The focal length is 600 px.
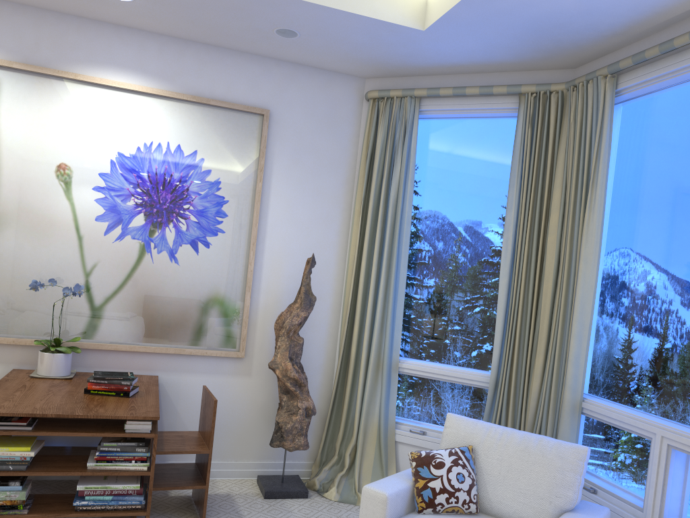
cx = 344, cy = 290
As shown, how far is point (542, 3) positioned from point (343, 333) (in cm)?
203

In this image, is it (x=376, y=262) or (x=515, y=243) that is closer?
(x=515, y=243)

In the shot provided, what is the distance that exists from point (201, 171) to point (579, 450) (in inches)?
95.4

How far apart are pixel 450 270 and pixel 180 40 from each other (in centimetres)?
201

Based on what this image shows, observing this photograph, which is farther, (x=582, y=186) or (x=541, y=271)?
(x=541, y=271)

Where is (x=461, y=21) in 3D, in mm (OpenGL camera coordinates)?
(537, 1238, -2741)

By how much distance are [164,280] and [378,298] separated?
1.23m

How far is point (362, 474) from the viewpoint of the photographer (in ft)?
11.5

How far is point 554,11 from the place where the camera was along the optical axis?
2.55 meters

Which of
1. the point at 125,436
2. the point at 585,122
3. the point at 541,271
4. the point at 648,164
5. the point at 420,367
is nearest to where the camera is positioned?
the point at 125,436

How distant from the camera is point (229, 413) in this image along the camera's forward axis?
355 centimetres

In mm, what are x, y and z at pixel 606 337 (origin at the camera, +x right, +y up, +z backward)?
(1258, -224, -2875)

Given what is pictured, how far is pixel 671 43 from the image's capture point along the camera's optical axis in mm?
2457

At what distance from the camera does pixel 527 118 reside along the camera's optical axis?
10.5 feet

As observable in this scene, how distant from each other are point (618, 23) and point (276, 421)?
2598 millimetres

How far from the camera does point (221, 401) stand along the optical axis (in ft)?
11.6

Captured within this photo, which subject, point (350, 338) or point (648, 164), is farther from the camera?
point (350, 338)

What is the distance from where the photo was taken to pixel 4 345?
3.17 metres

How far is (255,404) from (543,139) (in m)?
2.22

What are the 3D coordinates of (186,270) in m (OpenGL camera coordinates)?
(-0.90, 0.12, -3.42)

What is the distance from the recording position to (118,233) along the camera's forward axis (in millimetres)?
3294

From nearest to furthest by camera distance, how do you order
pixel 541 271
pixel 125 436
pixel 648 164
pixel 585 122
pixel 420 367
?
1. pixel 125 436
2. pixel 648 164
3. pixel 585 122
4. pixel 541 271
5. pixel 420 367

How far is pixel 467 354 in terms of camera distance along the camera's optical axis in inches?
136
